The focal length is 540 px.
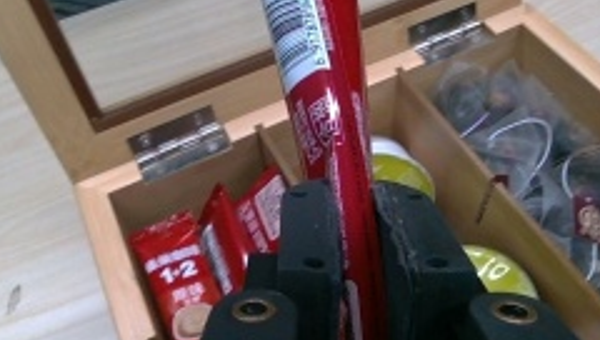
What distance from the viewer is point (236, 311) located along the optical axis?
0.235 feet

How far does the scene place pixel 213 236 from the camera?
21.5 cm

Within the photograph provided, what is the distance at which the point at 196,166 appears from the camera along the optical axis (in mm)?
228

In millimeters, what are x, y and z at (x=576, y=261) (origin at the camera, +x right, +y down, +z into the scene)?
(101, 33, 195)

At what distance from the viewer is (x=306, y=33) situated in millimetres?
117

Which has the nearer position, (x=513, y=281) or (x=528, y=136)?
(x=513, y=281)

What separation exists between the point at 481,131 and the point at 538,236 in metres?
0.064

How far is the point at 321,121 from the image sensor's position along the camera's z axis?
0.356 ft

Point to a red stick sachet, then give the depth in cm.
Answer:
(326,88), 11.1 cm

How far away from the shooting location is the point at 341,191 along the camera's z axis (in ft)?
0.336

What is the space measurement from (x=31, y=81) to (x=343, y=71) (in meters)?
0.140

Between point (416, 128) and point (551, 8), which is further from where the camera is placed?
point (551, 8)

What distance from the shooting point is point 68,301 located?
271 mm

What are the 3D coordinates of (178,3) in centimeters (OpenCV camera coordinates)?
(-9.2, -12.5, 41.8)

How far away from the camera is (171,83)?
232 millimetres

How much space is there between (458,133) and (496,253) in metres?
0.059

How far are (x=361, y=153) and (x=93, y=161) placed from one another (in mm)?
150

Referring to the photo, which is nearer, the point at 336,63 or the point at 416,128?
the point at 336,63
